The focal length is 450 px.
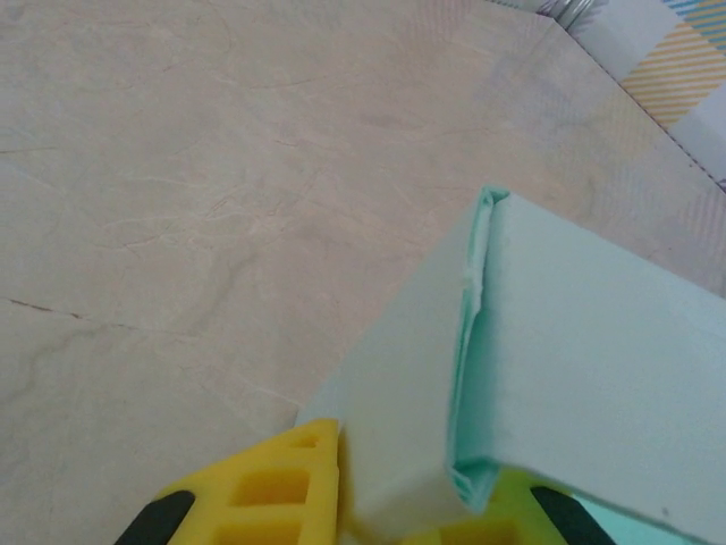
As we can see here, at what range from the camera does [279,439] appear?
79 mm

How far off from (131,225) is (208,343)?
0.161ft

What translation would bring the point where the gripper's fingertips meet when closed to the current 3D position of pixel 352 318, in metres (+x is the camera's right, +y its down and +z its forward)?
(-0.002, -0.019, 0.073)

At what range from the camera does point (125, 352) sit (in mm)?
125

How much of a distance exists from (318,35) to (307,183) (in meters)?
0.13

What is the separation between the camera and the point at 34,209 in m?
0.14

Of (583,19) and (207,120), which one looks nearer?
(207,120)

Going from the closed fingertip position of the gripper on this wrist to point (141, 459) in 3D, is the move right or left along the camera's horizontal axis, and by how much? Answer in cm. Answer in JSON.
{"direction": "left", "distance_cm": 5.6}

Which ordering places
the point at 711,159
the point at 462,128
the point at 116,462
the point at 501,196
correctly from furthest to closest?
the point at 711,159 → the point at 462,128 → the point at 116,462 → the point at 501,196

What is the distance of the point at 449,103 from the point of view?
301 mm

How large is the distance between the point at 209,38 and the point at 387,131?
10.3 cm

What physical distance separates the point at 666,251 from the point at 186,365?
336mm

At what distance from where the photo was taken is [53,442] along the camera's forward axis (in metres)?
0.11

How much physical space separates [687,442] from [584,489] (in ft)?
0.06

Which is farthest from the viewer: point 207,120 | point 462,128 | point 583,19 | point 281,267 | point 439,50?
point 583,19

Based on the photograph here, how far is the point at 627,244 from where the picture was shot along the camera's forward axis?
0.978ft

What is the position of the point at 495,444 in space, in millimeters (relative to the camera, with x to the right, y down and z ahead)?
(14, 17, 45)

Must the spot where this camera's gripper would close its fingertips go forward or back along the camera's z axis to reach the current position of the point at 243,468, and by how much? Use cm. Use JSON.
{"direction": "back", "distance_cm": 2.3}

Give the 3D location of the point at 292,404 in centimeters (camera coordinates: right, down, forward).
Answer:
(-2.0, 4.0, 13.8)

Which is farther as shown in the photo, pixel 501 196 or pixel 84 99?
pixel 84 99

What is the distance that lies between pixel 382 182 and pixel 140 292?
0.13 meters

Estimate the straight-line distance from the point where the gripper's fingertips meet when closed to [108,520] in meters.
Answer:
0.06

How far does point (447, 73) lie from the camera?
326mm

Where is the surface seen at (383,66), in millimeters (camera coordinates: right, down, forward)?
(18, -135, 289)

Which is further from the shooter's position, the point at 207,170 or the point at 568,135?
the point at 568,135

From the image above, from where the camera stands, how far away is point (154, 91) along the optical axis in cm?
18.8

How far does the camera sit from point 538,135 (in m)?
0.34
